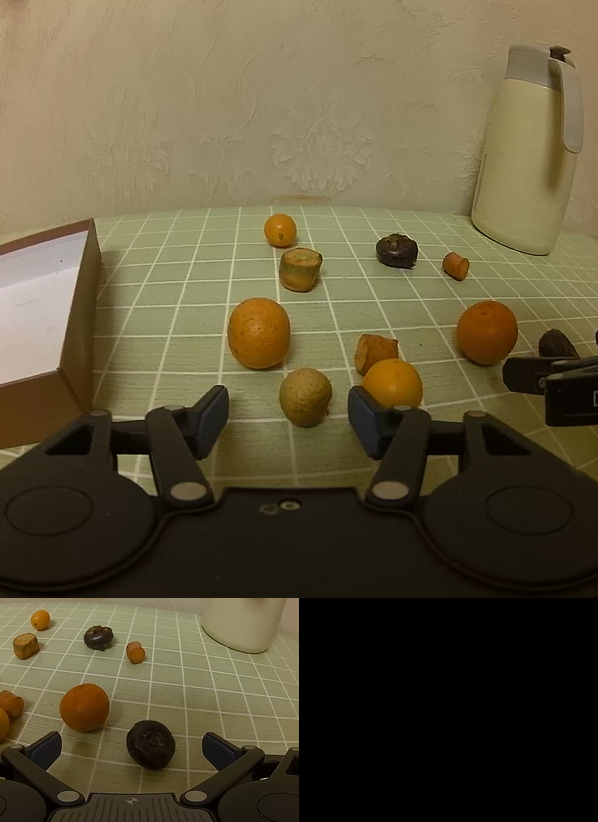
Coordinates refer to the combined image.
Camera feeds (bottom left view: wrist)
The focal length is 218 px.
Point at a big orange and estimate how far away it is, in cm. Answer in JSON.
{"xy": [84, 707], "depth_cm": 16.8}
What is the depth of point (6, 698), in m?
0.183
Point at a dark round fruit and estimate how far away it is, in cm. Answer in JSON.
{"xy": [150, 748], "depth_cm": 15.4}
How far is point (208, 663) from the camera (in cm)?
27.9
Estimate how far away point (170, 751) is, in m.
0.158
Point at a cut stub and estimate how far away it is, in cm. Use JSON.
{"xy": [25, 645], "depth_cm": 25.1}
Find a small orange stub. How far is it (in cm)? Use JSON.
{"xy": [135, 652], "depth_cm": 25.9}
